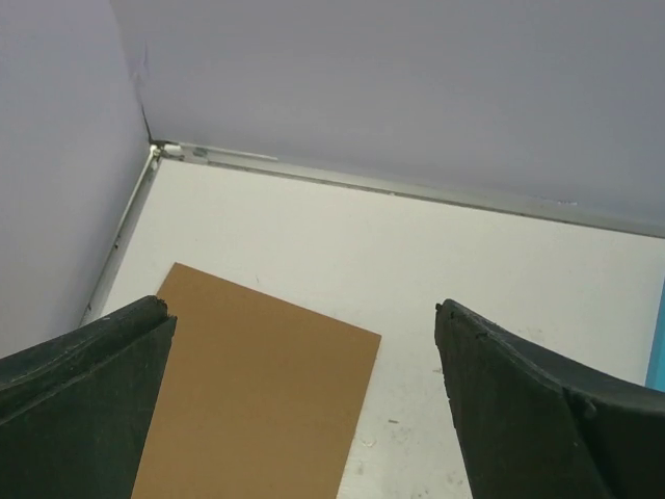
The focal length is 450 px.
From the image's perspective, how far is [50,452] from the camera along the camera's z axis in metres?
0.081

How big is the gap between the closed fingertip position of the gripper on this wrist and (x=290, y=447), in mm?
429

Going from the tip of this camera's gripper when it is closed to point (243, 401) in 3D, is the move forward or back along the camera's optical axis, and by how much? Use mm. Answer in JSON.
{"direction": "forward", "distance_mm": 391}

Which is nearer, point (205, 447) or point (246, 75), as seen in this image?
point (205, 447)

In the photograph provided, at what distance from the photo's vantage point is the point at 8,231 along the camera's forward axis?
433 mm

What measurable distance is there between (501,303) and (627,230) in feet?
0.975

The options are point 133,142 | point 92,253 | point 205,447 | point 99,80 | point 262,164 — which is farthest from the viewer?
point 262,164

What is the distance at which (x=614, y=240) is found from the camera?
2.455 feet

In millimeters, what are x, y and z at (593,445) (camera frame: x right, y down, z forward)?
(37, 28, 64)

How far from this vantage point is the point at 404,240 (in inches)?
27.51

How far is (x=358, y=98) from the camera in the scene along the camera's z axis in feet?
2.086

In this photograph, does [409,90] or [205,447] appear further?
[409,90]

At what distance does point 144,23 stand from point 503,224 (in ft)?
1.969

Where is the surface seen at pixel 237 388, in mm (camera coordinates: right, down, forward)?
(-117, 171, 547)

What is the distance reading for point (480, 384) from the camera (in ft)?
0.356

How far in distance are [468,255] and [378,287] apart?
15.6 centimetres

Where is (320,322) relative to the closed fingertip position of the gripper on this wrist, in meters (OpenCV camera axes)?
(-0.006, 0.080, 0.458)

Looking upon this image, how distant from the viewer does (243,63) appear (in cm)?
61.0

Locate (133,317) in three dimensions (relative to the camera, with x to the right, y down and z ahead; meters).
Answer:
(-0.054, 0.018, 0.118)

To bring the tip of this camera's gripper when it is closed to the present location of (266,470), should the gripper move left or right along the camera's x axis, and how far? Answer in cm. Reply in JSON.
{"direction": "left", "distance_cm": 6.4}

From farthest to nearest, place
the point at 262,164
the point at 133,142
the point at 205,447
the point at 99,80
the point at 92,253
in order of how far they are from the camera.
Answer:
the point at 262,164
the point at 133,142
the point at 92,253
the point at 99,80
the point at 205,447

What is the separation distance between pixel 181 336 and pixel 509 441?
538 mm

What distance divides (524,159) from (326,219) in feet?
1.033

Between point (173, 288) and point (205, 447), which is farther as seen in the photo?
point (173, 288)

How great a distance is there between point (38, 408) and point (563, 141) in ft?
2.368

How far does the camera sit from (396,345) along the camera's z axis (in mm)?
606

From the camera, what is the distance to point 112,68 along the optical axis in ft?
1.933
